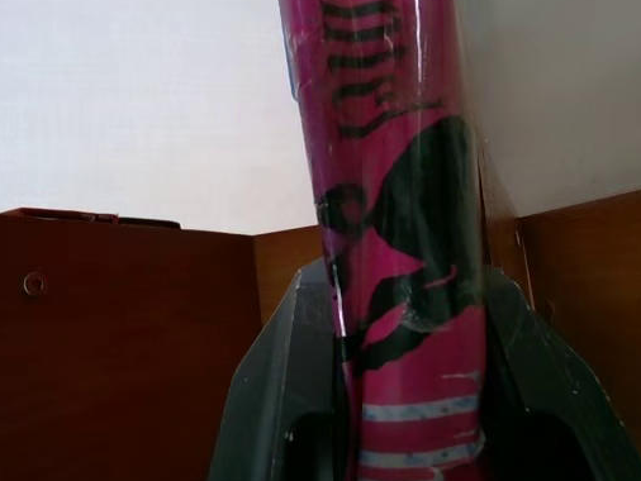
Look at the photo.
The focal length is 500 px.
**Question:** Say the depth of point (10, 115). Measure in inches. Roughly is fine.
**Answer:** 23in

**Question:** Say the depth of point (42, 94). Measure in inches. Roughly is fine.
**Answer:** 24in

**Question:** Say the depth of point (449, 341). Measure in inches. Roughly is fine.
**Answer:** 2in

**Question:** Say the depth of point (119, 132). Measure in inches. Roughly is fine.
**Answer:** 25in

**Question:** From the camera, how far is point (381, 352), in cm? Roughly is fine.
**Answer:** 6cm

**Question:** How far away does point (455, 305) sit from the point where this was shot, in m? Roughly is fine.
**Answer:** 0.06m

